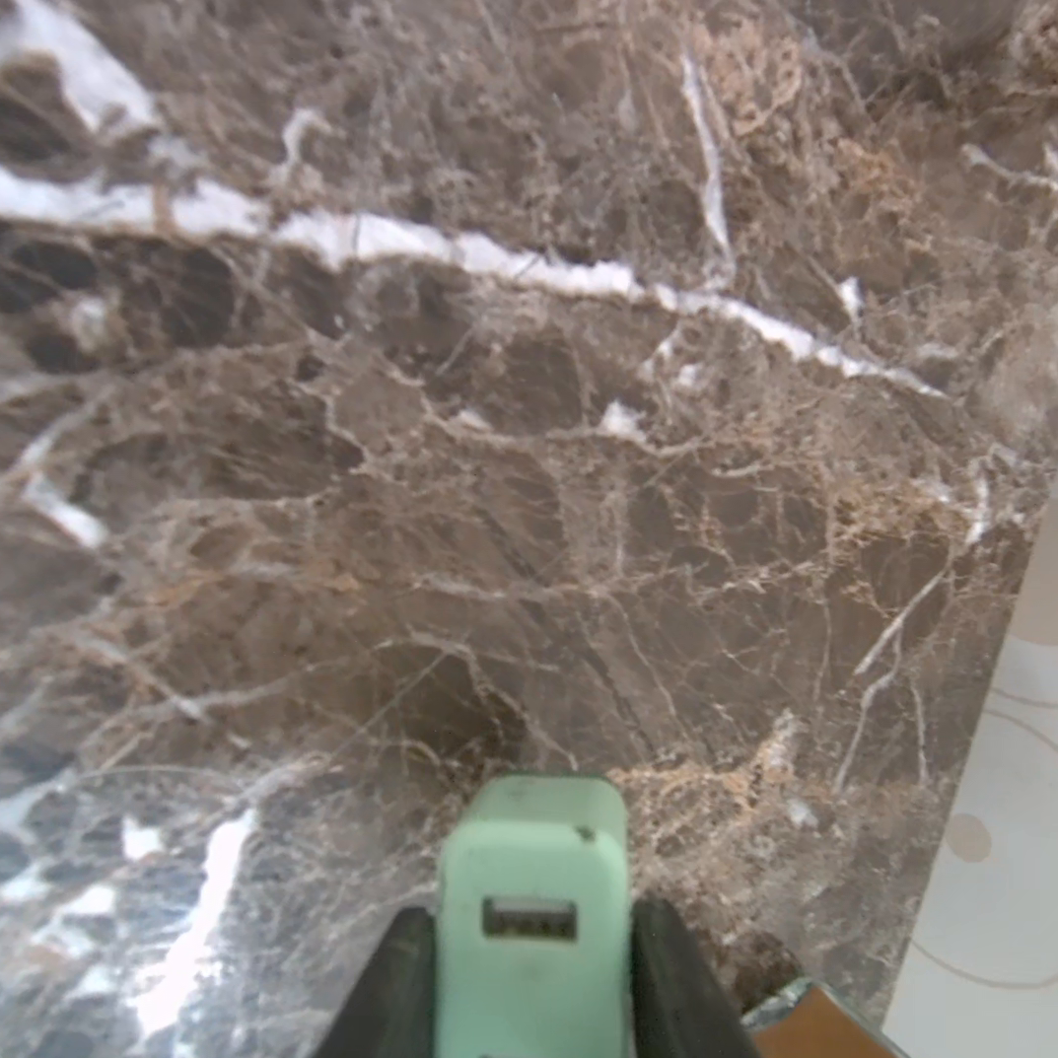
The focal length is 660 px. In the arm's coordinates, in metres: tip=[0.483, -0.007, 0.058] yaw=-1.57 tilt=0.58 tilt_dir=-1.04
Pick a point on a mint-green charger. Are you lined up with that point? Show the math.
Mint-green charger: at (531, 847)
Going straight down, the gripper lands at: (536, 938)
Error right in the picture ≈ -0.004 m
Error up in the picture ≈ 0.017 m
Picture right, in the arm's axes = (cos(yaw), sin(yaw)) = (cos(-1.57), sin(-1.57)) = (0.001, -1.000)
Picture up, in the arm's axes = (-sin(yaw), cos(yaw)) = (1.000, 0.001)
Move = error right × picture right + error up × picture up = -0.004 × (0.001, -1.000) + 0.017 × (1.000, 0.001) = (0.017, 0.004) m
Goal = tip + move = (0.483, -0.007) + (0.017, 0.004) = (0.500, -0.003) m
Length of the move = √(0.017² + 0.004²) = 0.017 m
Lined up (within 0.02 m)? 0.017 < 0.02, so yes
